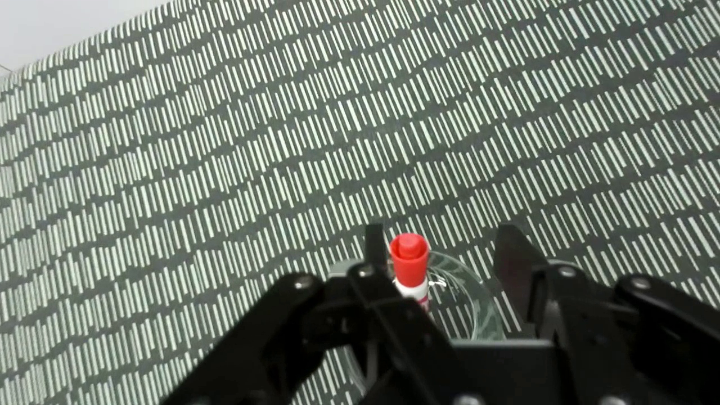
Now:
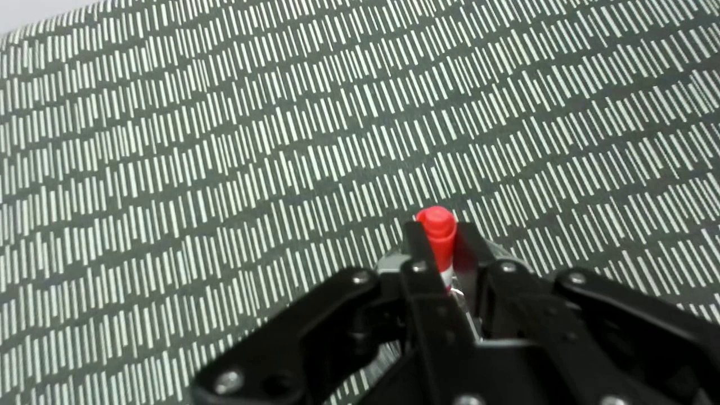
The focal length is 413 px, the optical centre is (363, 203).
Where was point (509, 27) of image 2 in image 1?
[481, 35]
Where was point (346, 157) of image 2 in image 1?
[334, 171]
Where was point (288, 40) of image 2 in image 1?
[275, 60]
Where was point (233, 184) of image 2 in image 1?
[234, 201]
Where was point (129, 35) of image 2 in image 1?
[130, 64]
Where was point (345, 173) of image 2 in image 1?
[334, 186]
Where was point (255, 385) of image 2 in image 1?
on the gripper
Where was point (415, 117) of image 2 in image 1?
[395, 129]
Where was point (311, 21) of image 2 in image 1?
[295, 40]
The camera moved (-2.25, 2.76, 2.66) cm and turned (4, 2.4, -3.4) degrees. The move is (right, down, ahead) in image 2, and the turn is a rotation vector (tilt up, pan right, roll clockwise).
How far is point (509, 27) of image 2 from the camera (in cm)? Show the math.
Match in image 1: (481, 35)
Lens distortion: small
Without the rotation = (481, 35) rotated by (-4, -2.4, 3.4) degrees = (468, 76)
Shift in y = 76 − 27 = 49 px
Pixels from centre = 76 − 203 = -127 px
Depth = (focal length × move down − pixels from centre × move ahead) ÷ shift = (413 × 2.76 − (-127) × 2.66) ÷ 49 = (1139.88 − (-337.82)) ÷ 49 = 1477.7 ÷ 49 = 30.2 cm
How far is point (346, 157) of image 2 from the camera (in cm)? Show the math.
Match in image 1: (334, 171)
Lens distortion: small
Without the rotation = (334, 171) rotated by (-4, -2.4, 3.4) degrees = (318, 198)
Shift in y = 198 − 157 = 41 px
Pixels from centre = 198 − 203 = -5 px
Depth = (focal length × move down − pixels from centre × move ahead) ÷ shift = (413 × 2.76 − (-5) × 2.66) ÷ 41 = (1139.88 − (-13.3)) ÷ 41 = 1153.18 ÷ 41 = 28.1 cm
